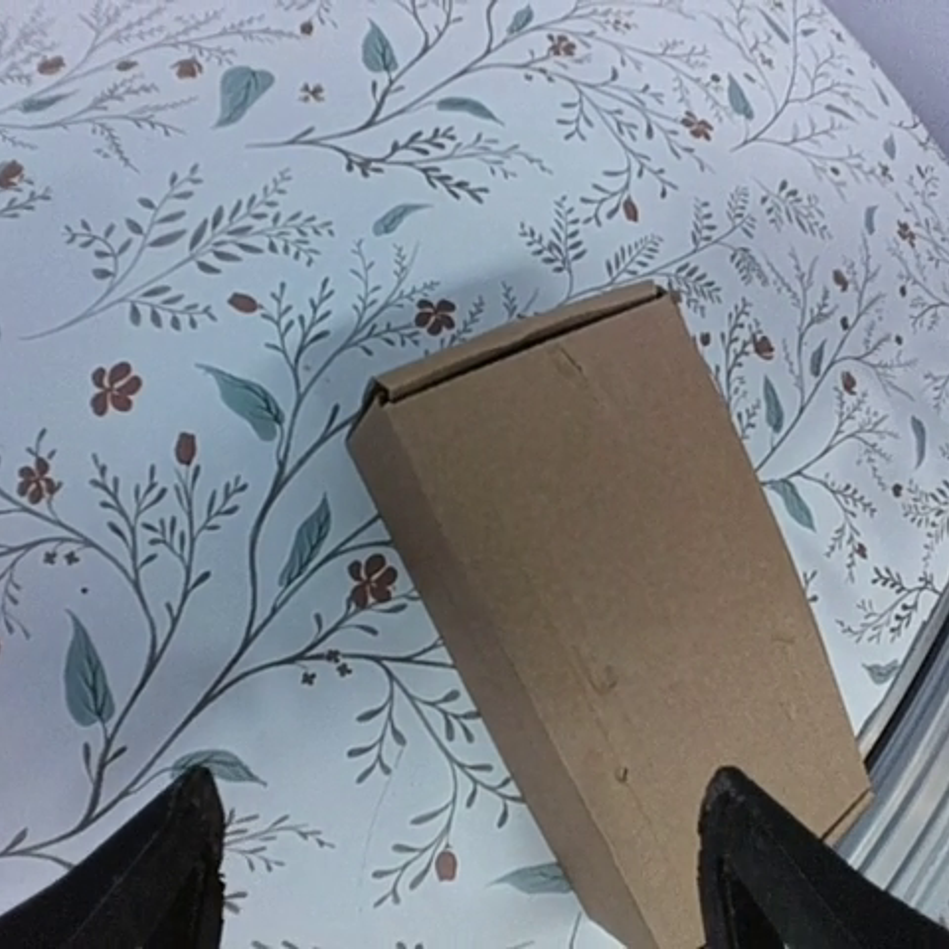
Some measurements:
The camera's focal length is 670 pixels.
> In 3D, how far are the fingertips from the sheet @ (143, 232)?
a. 0.390 metres b. 0.095 metres c. 0.193 metres d. 0.787 metres
c
> Please say whether the cardboard box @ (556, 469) lies to the right of the robot's hand.
a. No b. Yes
b
> How far is the cardboard box in front of your fingers, counting only the gripper's forward direction?
a. 0.139 metres b. 0.085 metres
b
